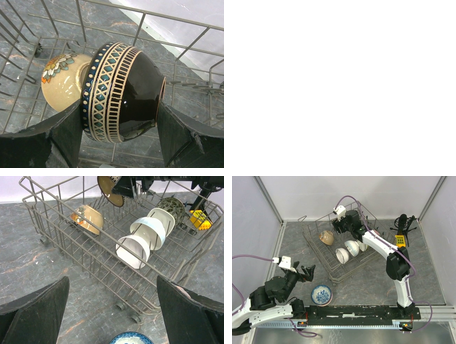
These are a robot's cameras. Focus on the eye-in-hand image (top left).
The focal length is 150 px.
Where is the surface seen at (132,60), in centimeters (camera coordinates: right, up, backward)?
(1.8, 2.0, -12.7)

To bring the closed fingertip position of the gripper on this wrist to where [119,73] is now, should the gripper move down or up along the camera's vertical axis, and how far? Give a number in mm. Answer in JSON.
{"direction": "up", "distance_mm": 25}

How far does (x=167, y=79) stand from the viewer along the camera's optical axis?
14.96 inches

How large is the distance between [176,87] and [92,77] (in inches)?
12.29

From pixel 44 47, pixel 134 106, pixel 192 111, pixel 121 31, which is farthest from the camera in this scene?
pixel 121 31

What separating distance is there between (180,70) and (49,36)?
1.168 feet

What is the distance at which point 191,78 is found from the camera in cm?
38.0

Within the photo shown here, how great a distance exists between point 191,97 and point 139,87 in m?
0.308

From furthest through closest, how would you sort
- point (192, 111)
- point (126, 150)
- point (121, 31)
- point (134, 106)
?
point (121, 31) > point (192, 111) > point (126, 150) > point (134, 106)

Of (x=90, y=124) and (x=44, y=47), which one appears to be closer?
(x=90, y=124)

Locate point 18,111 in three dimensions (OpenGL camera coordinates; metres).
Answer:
(-0.203, -0.061, -0.342)

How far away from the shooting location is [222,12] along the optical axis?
0.279m

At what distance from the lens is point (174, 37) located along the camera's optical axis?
16.13 inches

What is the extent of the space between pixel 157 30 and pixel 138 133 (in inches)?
14.68

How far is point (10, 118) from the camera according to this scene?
0.338 m

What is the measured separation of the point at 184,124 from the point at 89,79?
2.95 inches

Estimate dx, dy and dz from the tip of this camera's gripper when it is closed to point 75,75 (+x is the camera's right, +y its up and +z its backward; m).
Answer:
(-0.064, 0.030, -0.084)

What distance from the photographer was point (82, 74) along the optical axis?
0.780 feet

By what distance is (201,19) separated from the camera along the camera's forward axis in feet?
1.051

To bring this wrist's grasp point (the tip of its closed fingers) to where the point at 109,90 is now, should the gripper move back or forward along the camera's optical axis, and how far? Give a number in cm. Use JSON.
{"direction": "back", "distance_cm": 3.3}

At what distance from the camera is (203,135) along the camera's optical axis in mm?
58

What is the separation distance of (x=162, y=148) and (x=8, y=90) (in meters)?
0.365

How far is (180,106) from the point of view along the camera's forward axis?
1.184 ft

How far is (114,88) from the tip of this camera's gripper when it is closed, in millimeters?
36

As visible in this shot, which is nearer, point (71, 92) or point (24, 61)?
point (71, 92)

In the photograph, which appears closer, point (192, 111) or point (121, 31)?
point (192, 111)

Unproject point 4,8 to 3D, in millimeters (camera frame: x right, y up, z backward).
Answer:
(-286, 203, -424)
